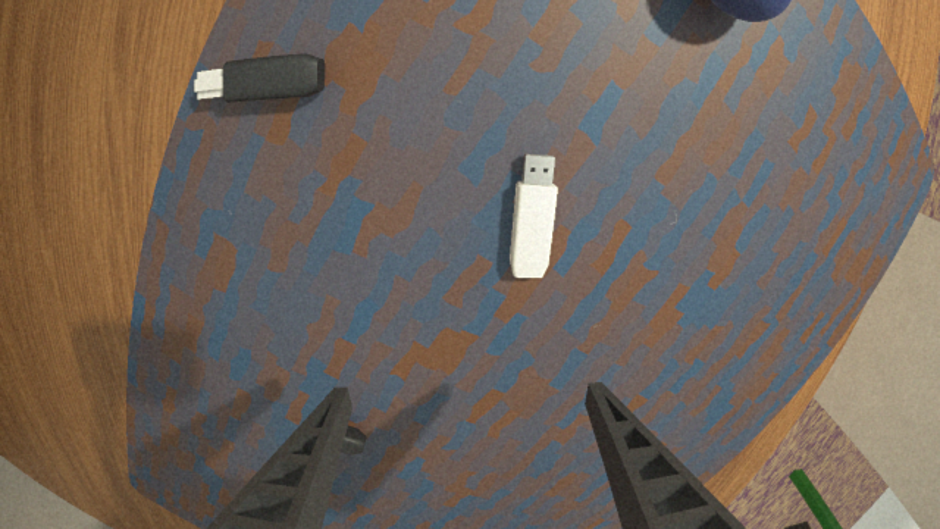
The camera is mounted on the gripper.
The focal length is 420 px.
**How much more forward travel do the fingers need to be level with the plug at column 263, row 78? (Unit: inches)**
1.9 inches

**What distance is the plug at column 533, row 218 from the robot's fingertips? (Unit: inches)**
3.0 inches

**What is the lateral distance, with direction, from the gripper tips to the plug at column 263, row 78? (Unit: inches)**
Left: 3.1 inches

